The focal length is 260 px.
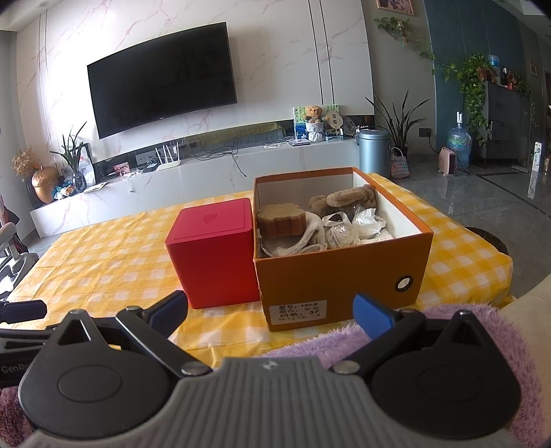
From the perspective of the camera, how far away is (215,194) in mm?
1890

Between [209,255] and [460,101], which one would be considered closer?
[209,255]

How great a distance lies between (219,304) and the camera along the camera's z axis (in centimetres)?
36.0

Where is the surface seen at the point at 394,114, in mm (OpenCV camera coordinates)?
(1101, -1057, 1972)

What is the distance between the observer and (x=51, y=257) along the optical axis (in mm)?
562

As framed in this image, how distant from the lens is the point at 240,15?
146.9cm

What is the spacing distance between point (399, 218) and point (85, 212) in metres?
2.321

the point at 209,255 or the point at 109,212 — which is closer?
the point at 209,255

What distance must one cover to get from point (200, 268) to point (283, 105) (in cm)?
188.3

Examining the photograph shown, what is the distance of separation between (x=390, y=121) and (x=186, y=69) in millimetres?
1609

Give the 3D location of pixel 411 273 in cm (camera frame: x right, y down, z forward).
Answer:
(17.2, 5.1, 28.3)

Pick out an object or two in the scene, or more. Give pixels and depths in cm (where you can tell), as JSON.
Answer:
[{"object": "white cloth bag", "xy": [303, 238], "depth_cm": 37.5}, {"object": "open orange shoebox", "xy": [341, 276], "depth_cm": 27.3}, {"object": "fluffy purple blanket", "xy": [344, 338]}, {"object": "tan sponge-like block", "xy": [281, 221], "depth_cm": 38.2}, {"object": "closed red cube box", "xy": [214, 252], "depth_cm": 31.9}, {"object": "brown plush toy", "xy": [348, 200], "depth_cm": 40.1}]

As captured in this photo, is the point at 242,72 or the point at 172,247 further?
the point at 242,72

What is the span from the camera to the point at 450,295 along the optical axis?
30.6 cm

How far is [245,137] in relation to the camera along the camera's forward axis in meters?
1.973

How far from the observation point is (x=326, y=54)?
1697 millimetres

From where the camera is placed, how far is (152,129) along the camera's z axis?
182.7 centimetres

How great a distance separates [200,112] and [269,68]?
0.644 metres
